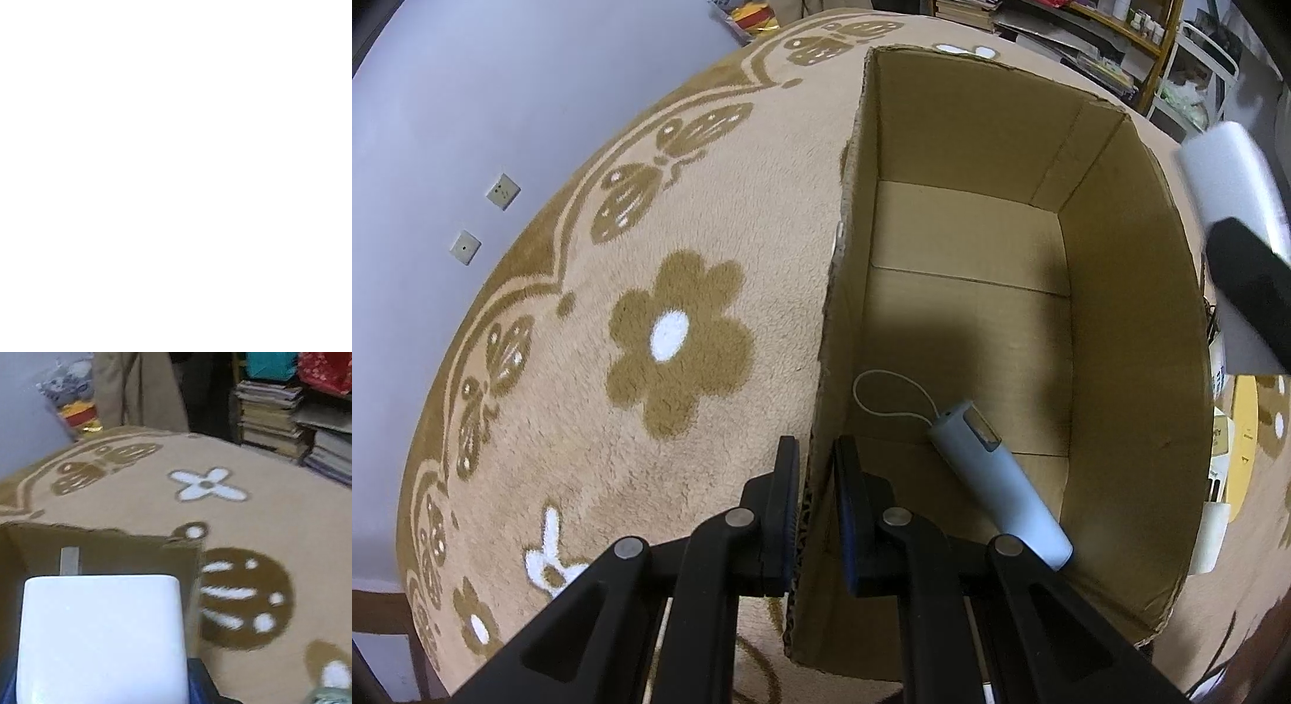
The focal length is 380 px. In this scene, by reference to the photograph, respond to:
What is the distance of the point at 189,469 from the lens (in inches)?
19.44

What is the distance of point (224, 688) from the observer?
249 mm

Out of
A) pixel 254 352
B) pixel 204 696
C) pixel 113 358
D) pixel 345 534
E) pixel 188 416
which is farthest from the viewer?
pixel 188 416

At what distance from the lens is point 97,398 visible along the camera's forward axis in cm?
117.4

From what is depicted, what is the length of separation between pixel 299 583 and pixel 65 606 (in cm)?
26.2

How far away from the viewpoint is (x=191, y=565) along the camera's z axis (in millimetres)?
216

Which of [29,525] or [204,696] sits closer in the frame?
[204,696]

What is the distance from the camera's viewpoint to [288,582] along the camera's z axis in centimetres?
32.4

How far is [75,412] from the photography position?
118.6 cm

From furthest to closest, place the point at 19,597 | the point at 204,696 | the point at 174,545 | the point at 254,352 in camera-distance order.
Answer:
the point at 254,352 → the point at 19,597 → the point at 174,545 → the point at 204,696

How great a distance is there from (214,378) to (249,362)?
8.73 inches

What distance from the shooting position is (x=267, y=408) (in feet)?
3.484

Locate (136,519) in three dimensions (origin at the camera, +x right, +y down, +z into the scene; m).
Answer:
(-0.042, -0.009, 0.403)

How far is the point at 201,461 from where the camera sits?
1.687 feet

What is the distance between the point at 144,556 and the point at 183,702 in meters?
0.136

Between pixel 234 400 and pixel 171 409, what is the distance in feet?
0.667

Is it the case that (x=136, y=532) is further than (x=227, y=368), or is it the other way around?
(x=227, y=368)

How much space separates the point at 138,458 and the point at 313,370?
0.589m

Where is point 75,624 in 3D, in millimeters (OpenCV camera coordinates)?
(-28, 27, 100)

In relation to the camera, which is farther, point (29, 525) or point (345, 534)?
point (345, 534)

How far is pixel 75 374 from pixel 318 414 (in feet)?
2.584

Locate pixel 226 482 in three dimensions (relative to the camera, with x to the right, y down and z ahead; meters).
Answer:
(0.064, -0.056, 0.463)

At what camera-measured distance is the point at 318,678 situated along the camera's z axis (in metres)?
0.248
